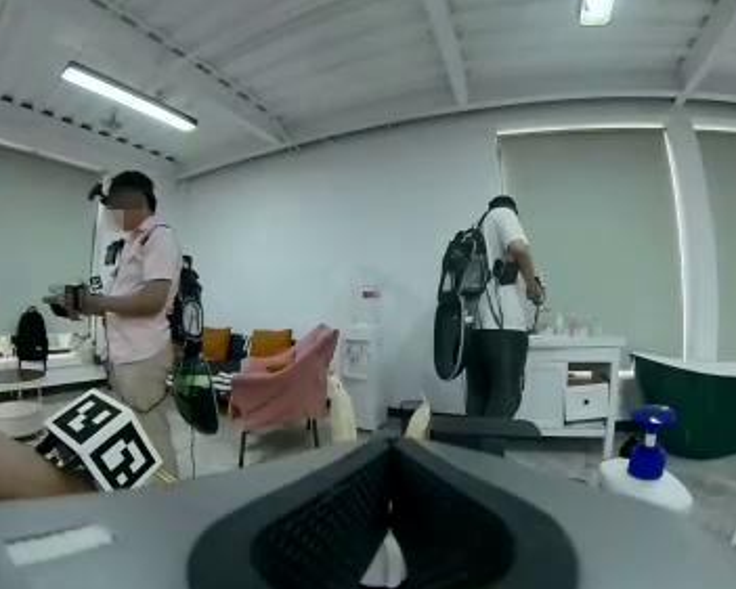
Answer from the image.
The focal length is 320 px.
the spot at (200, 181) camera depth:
372 cm
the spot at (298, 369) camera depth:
184 cm
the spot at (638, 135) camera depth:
192 cm
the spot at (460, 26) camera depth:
161 cm
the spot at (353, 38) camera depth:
179 cm
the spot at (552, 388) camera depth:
171 cm
